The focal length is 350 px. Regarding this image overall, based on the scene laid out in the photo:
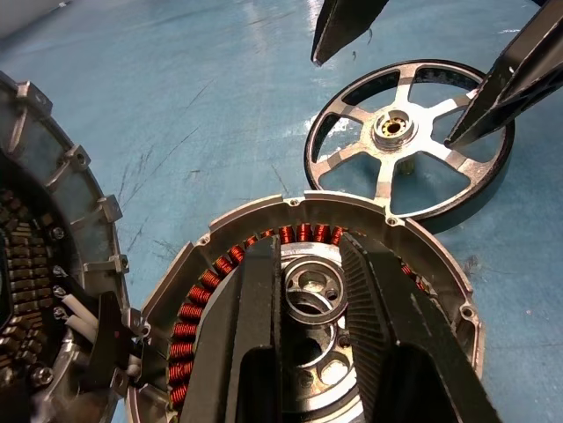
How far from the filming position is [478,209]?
5.39 inches

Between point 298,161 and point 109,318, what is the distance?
0.398 feet

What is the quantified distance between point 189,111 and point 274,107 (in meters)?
0.065

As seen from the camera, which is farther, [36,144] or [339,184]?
[339,184]

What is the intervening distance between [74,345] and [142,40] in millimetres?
381

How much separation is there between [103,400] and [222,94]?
8.42 inches

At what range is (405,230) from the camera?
0.344 ft

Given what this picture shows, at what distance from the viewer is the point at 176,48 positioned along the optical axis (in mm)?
333

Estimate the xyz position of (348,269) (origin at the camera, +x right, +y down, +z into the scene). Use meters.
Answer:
(0.018, 0.014, 0.093)

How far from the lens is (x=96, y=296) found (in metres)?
0.093

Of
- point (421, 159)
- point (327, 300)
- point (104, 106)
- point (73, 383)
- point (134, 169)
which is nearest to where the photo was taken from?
point (73, 383)

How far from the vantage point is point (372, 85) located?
0.526 feet

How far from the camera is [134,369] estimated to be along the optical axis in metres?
0.093

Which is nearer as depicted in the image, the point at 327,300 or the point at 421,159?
the point at 327,300

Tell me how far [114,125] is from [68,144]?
0.190 m

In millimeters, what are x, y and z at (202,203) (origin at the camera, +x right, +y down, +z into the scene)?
(-42, -6, 182)

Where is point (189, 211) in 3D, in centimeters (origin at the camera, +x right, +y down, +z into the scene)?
(-4.8, -0.2, 18.0)

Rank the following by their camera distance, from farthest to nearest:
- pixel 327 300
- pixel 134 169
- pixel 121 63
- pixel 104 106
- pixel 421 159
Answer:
pixel 121 63
pixel 104 106
pixel 134 169
pixel 421 159
pixel 327 300

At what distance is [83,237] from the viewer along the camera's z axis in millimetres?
93

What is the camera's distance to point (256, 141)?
20.5cm

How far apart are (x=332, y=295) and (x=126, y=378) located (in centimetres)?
6.2

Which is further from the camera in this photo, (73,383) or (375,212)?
(375,212)

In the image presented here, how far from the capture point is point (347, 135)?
0.187 metres
